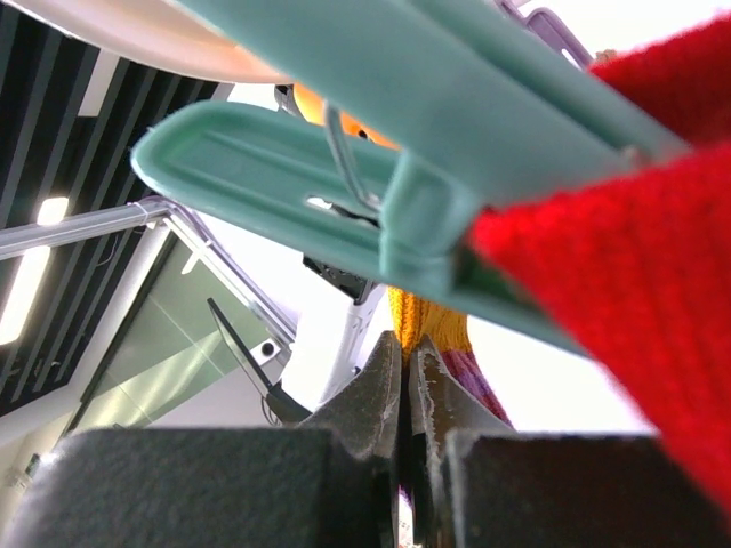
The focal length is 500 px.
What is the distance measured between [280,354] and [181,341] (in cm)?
294.9

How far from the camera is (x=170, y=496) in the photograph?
0.107 ft

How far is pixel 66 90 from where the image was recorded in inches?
81.16

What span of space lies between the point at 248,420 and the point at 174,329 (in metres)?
1.451

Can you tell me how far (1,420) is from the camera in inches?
150.25

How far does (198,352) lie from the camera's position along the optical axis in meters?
3.609

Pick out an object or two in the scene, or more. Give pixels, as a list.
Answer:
- teal clip (379, 194)

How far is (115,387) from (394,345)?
4570 mm

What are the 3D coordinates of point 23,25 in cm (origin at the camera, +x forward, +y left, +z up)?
(182.6, 118.1, 86.2)

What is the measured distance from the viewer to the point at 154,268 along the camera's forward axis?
3.548 m

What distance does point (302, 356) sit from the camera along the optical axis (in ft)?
1.549

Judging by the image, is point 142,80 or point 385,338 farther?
point 142,80

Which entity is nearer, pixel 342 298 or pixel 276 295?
pixel 342 298

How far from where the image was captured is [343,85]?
57 millimetres

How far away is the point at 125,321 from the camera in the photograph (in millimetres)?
3790

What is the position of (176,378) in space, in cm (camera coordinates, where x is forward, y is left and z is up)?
(378.2, 139.0, -77.6)

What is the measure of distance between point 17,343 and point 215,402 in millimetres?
1511

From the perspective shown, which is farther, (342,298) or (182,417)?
(182,417)
